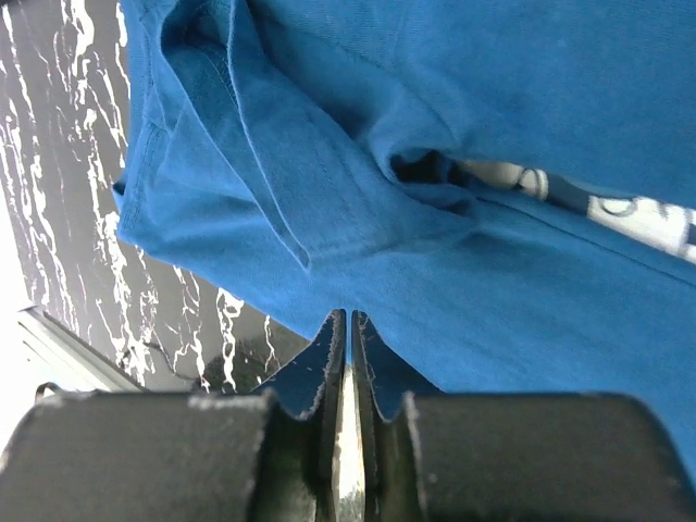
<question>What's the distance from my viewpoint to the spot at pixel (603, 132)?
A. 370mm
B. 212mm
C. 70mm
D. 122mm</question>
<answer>D</answer>
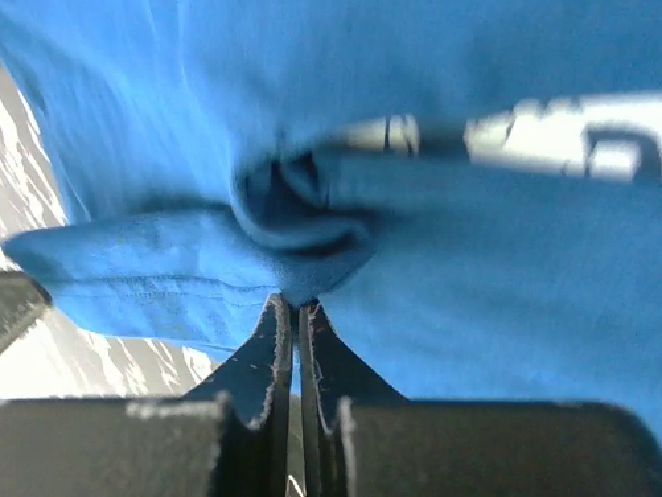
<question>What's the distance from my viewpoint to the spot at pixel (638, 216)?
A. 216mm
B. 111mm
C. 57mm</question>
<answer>B</answer>
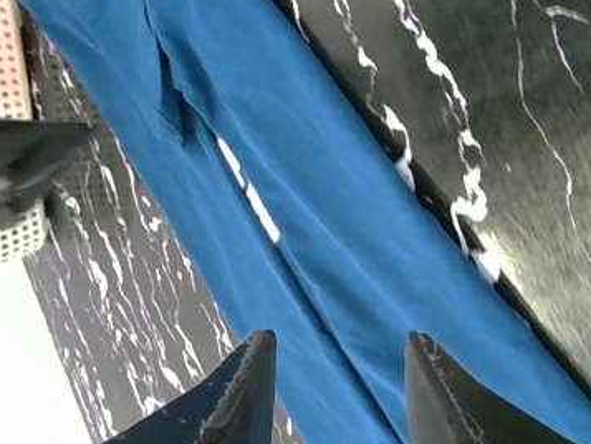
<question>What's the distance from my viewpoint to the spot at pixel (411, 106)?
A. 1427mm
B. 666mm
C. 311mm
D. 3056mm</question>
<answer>C</answer>
